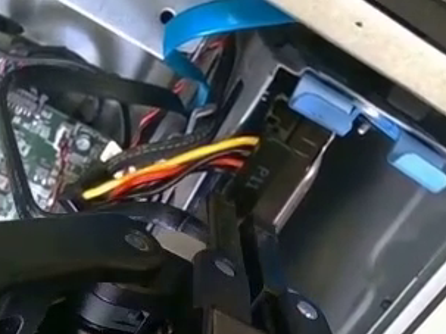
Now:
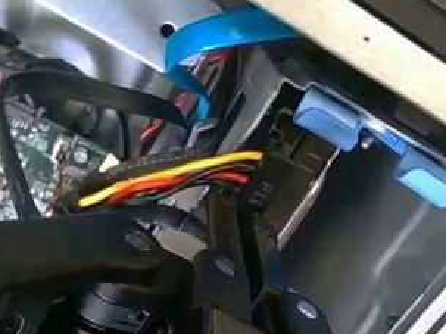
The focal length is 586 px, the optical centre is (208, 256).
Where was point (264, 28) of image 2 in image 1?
[260, 14]
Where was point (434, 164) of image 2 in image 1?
[428, 149]
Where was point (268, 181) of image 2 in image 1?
[264, 166]
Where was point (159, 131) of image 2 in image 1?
[160, 119]
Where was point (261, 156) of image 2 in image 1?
[257, 141]
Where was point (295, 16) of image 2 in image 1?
[289, 2]
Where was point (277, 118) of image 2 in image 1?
[273, 104]
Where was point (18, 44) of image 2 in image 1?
[21, 32]
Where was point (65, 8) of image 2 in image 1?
out of view
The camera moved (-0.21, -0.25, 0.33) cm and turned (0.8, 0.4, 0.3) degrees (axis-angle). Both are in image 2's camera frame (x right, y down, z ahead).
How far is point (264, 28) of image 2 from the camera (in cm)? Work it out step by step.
Match in image 1: (260, 14)
Lens distortion: small
Without the rotation = (260, 14) rotated by (-0.8, -0.4, -0.3) degrees = (254, 23)
Parallax in x = 254 - 264 = -10 px
Pixels from centre = 254 - 208 = 46 px
Depth = (focal length · move right - pixels from centre · move ahead) / parallax = (586 · (-0.21) - 46 · 0.33) / (-10) = (-123.06 - 15.18) / (-10) = -138.24 / (-10) = 13.8 cm
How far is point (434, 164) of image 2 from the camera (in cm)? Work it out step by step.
Match in image 1: (428, 149)
Lens distortion: small
Without the rotation = (428, 149) rotated by (-0.8, -0.4, -0.3) degrees = (422, 157)
Parallax in x = 422 - 434 = -12 px
Pixels from centre = 422 - 208 = 214 px
Depth = (focal length · move right - pixels from centre · move ahead) / parallax = (586 · (-0.21) - 214 · 0.33) / (-12) = (-123.06 - 70.62) / (-12) = -193.68 / (-12) = 16.1 cm
